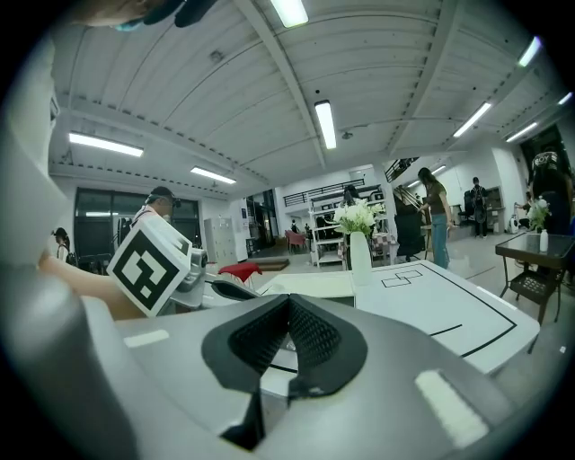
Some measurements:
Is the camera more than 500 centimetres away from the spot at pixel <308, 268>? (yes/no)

no

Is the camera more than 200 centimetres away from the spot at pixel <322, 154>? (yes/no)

yes

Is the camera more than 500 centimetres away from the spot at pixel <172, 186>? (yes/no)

no

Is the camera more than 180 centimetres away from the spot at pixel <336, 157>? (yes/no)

yes

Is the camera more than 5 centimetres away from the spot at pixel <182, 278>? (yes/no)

yes

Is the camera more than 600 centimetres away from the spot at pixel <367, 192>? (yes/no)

no

